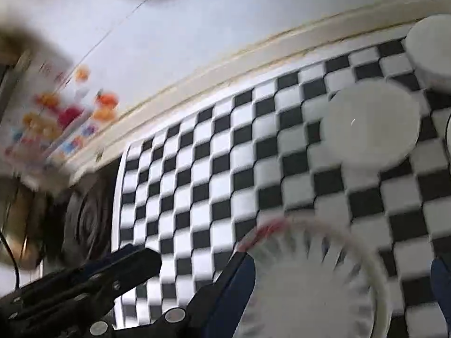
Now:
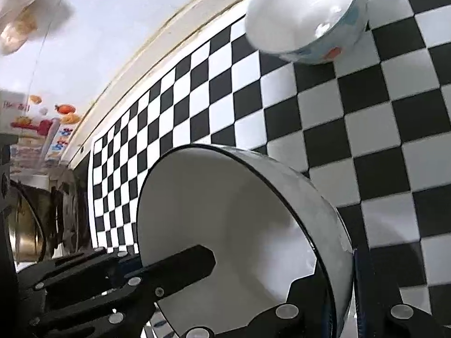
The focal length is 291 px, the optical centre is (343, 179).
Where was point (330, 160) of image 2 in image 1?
out of view
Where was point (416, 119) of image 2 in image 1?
out of view
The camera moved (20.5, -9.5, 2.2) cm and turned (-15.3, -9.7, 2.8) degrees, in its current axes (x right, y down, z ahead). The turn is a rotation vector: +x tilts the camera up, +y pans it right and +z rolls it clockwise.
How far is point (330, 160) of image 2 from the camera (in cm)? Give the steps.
Same point in image 1: out of view, so can't triangulate
Estimated depth: about 25.4 cm
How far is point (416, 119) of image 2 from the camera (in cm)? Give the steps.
Same point in image 1: out of view, so can't triangulate
Estimated depth: about 22.5 cm
